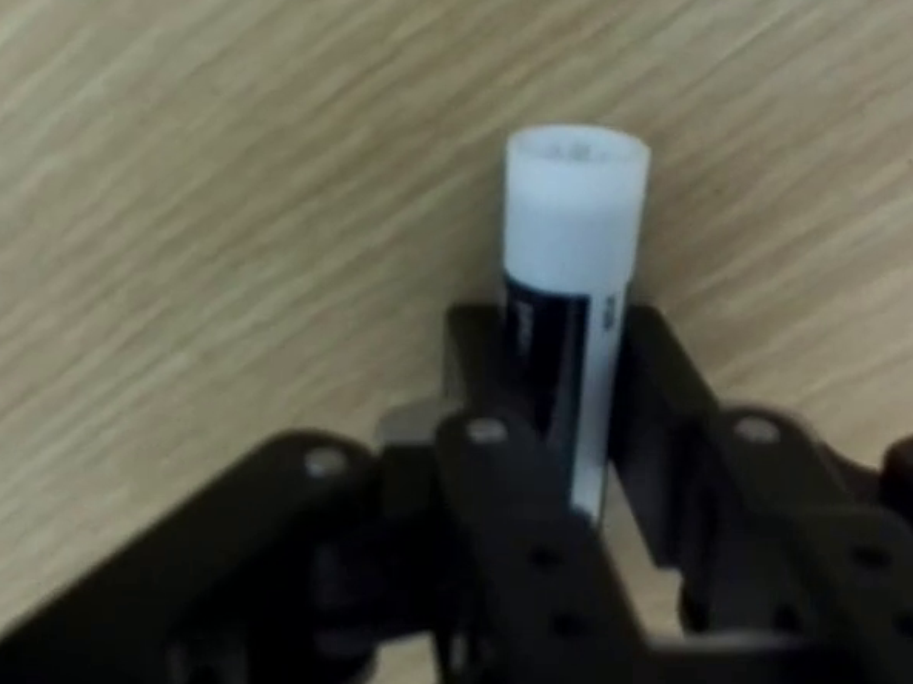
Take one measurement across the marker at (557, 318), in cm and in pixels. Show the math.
Physical span ≈ 1.6 cm
Endpoints: (504, 312), (621, 327)
Span in the image = sqrt((621 - 504)^2 + (327 - 312)^2) = 118 px
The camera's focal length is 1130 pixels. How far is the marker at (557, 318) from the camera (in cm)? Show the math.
Depth = focal length * physical span / span in the image = 1130 * 1.6 / 118 = 15.3 cm
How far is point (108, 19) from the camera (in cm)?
15.1
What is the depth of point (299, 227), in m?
0.164
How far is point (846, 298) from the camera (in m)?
0.172
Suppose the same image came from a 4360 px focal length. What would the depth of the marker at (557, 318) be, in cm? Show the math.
Depth = focal length * physical span / span in the image = 4360 * 1.6 / 118 = 59.1 cm
